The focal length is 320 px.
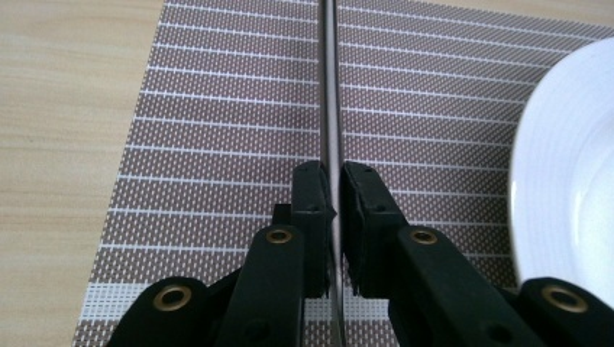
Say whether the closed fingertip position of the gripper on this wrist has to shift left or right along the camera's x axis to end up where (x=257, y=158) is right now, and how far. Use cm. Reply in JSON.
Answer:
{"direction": "left", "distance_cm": 3.0}

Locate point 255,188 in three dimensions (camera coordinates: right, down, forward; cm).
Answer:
(-2.0, 0.6, 12.2)

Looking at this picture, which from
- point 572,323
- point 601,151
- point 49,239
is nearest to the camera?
point 572,323

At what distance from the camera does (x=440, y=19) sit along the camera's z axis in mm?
173

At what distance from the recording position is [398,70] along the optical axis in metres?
0.154

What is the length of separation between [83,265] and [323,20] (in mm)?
120

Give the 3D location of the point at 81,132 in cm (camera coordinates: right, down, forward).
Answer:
(-8.8, -1.6, 12.1)

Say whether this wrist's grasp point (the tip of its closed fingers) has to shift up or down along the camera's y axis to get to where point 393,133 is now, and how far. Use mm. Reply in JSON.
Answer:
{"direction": "up", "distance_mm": 25}

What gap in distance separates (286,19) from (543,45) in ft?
0.480

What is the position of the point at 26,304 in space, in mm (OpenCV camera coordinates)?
(-88, 41, 98)

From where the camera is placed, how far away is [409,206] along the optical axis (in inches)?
5.04

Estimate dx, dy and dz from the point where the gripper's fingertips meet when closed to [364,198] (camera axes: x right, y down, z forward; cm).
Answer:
(0.5, -0.1, -3.1)

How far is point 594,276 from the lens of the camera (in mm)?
119

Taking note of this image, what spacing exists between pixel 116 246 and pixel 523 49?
0.717 feet

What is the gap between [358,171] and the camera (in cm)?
9.6

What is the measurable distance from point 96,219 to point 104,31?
8.7 cm

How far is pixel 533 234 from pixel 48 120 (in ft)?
0.577

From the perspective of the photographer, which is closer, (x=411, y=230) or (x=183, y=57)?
(x=411, y=230)

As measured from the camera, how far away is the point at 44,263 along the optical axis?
103mm

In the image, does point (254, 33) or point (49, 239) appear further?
point (254, 33)

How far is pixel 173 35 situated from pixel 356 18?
92mm

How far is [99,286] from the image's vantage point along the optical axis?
0.337 feet

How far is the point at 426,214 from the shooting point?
128 mm

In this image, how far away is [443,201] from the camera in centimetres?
13.1

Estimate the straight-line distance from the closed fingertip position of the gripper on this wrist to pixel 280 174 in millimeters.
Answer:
25

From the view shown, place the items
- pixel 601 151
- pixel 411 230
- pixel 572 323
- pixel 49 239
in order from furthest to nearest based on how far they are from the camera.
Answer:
pixel 601 151 > pixel 49 239 > pixel 411 230 > pixel 572 323
